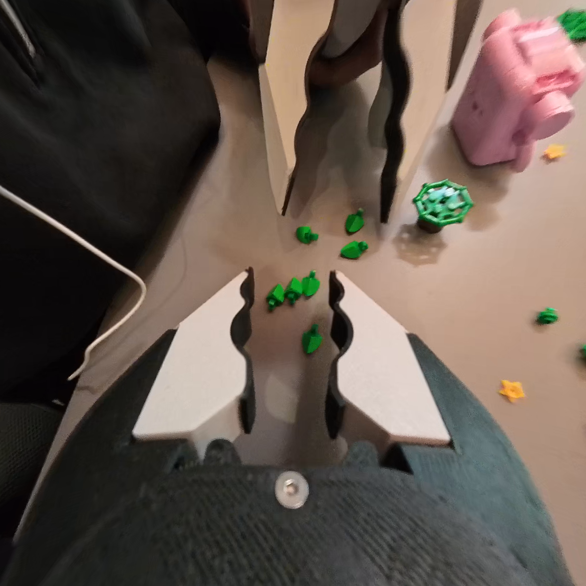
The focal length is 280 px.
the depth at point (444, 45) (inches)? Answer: It's 5.0 inches away.
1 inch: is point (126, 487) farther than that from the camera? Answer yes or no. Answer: yes
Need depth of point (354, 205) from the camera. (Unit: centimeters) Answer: Maybe 18.2 centimeters.
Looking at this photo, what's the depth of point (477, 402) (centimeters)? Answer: 6.9 centimeters or so.
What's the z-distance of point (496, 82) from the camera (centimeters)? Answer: It's 14.4 centimeters away.
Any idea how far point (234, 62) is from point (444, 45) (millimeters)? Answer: Around 192 millimeters.
